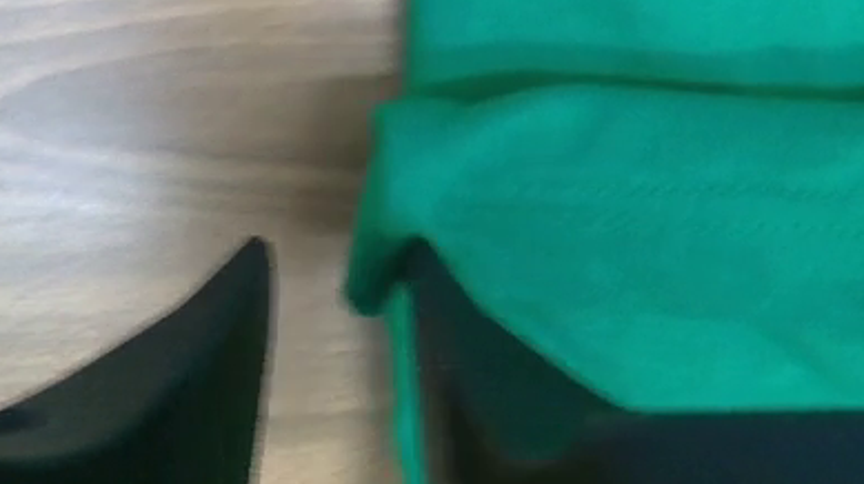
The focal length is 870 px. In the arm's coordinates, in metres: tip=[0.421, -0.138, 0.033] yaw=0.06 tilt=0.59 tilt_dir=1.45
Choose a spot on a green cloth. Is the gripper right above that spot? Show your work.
Green cloth: at (729, 129)
Spot straight below the gripper: (331, 210)
Offset right in the picture ~ 0.072 m
Offset up in the picture ~ 0.016 m
Picture right, in the arm's axes = (cos(yaw), sin(yaw)) = (cos(0.06), sin(0.06)) = (0.998, 0.060)
Picture up, in the arm's axes = (-sin(yaw), cos(yaw)) = (-0.060, 0.998)
Move = offset right * picture right + offset up * picture up = 0.072 * (0.998, 0.060) + 0.016 * (-0.060, 0.998) = (0.071, 0.020) m
Target = tip + move = (0.421, -0.138) + (0.071, 0.020) = (0.492, -0.118) m
Distance to move = sqrt(0.071**2 + 0.020**2) = 0.074 m
Lined up (within 0.02 m)? 0.074 >= 0.02, so no
